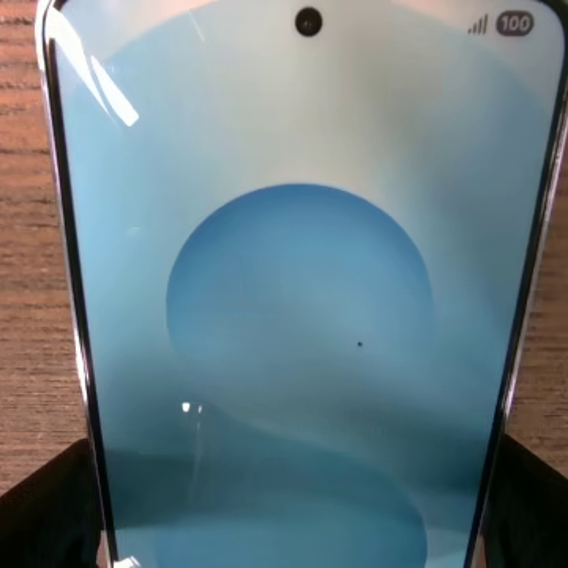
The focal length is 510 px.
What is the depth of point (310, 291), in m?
0.08
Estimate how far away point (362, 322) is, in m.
0.08
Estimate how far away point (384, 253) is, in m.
0.08
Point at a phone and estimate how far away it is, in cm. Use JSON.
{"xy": [310, 142], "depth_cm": 7.3}
